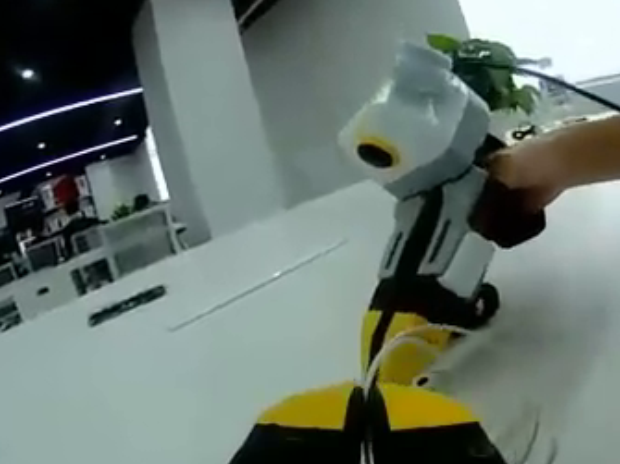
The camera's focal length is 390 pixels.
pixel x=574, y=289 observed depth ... 0.222 meters
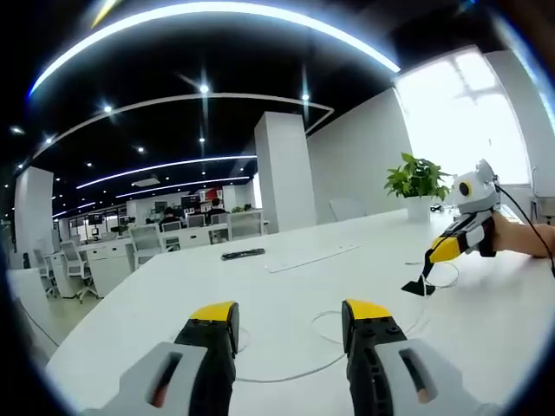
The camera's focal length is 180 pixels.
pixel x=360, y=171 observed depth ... 2.818 meters
